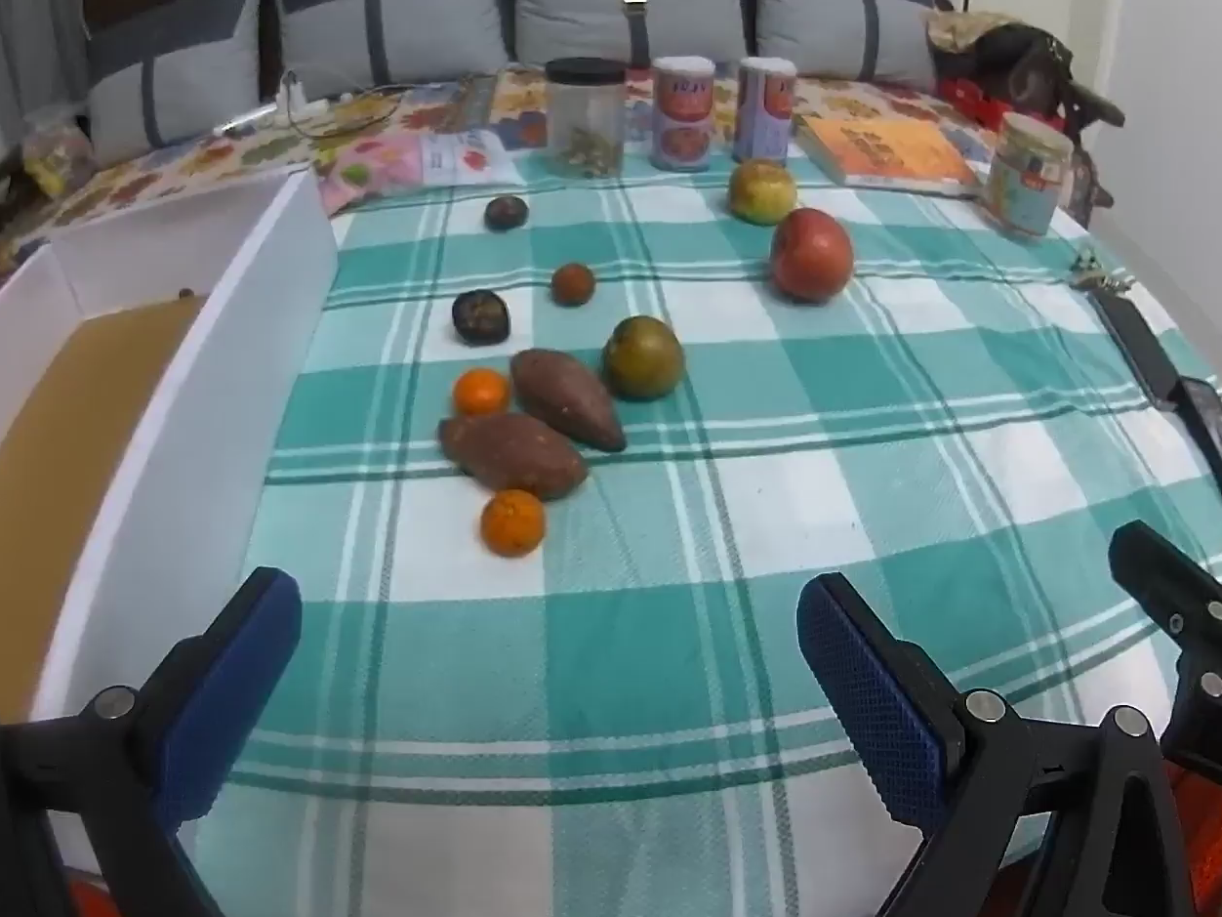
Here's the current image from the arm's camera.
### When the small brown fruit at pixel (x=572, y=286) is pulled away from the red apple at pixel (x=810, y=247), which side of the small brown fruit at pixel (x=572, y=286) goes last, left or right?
right

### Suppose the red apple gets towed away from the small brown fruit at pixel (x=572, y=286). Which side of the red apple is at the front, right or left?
right

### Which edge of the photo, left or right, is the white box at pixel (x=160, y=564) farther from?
right

